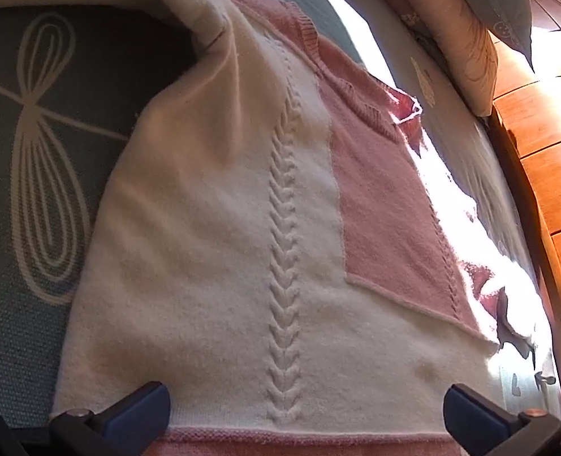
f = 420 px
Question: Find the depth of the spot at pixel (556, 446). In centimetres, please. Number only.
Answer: 7.1

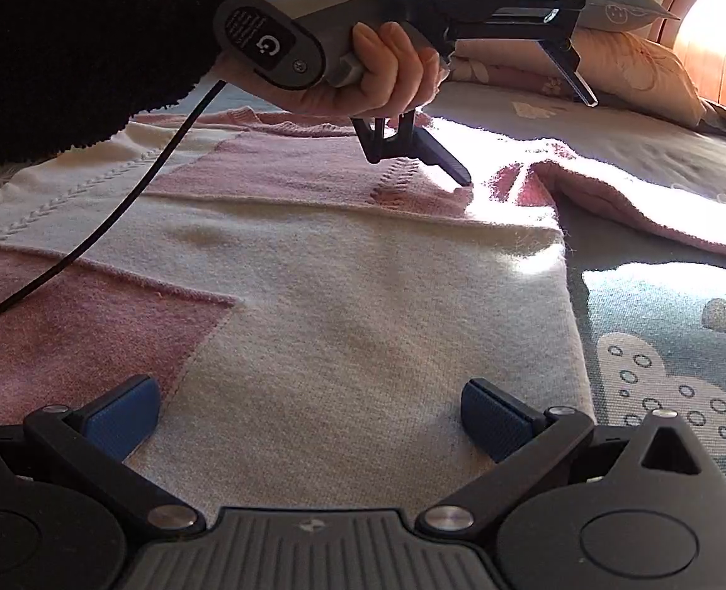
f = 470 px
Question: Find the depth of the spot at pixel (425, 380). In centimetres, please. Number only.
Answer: 16.2

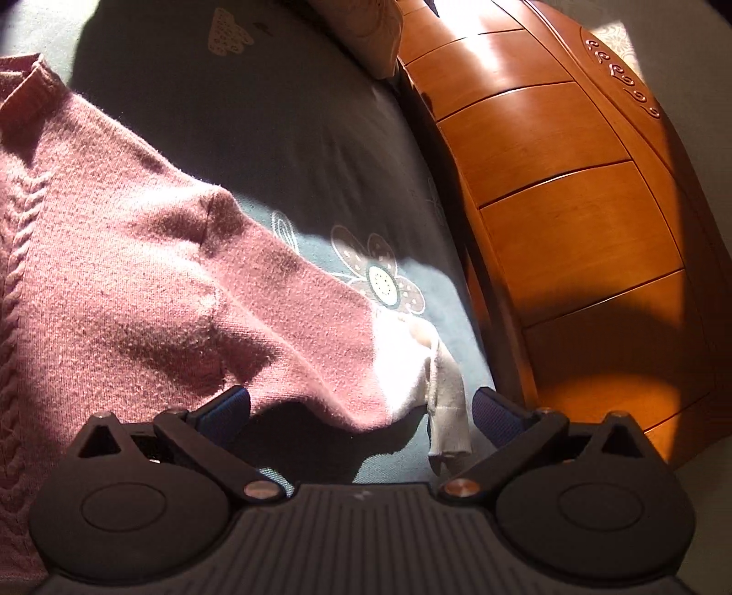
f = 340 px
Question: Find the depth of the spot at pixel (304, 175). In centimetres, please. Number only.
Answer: 33.0

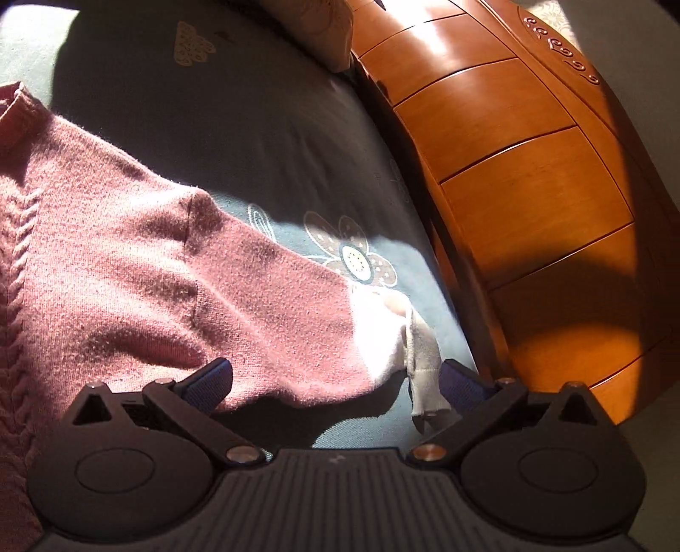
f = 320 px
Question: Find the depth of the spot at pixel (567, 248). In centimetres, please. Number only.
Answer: 50.4

